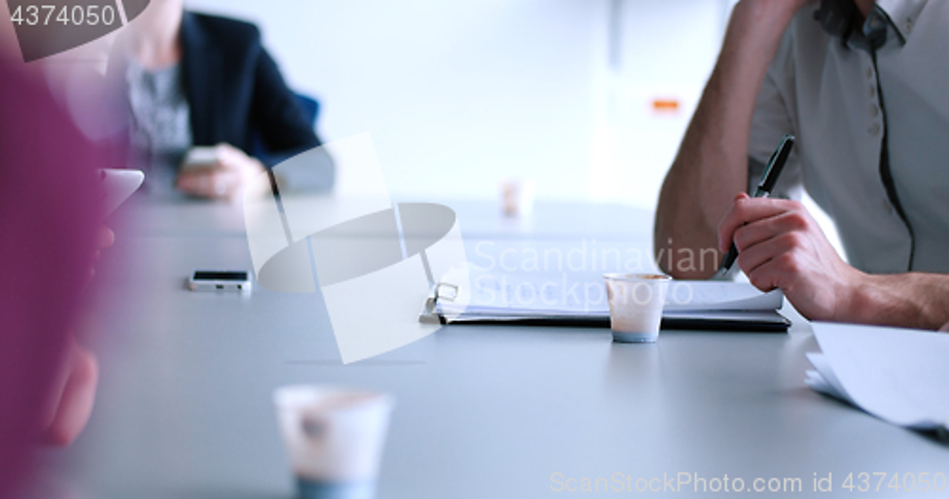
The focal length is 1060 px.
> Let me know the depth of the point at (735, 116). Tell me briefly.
The depth of the point at (735, 116) is 51.9 in.
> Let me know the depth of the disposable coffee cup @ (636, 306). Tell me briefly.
The depth of the disposable coffee cup @ (636, 306) is 33.7 in.
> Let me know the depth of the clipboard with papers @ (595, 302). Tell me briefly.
The depth of the clipboard with papers @ (595, 302) is 38.2 in.
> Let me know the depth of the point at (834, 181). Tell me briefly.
The depth of the point at (834, 181) is 52.8 in.
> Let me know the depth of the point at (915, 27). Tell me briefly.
The depth of the point at (915, 27) is 45.7 in.
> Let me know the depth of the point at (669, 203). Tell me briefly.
The depth of the point at (669, 203) is 53.0 in.
